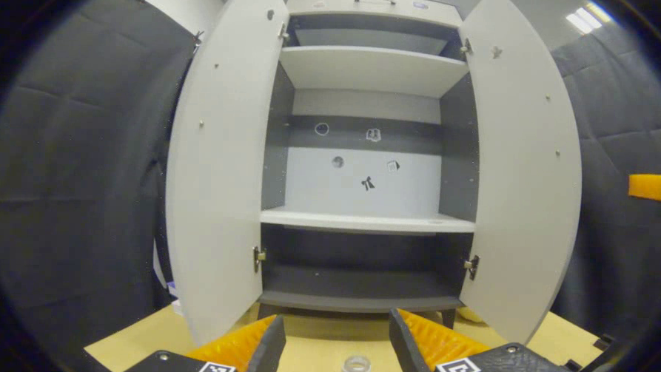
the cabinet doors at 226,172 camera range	33.7 centimeters.
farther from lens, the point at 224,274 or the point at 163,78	The point at 163,78.
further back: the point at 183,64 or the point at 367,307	The point at 183,64.
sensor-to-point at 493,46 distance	34.3 centimeters.
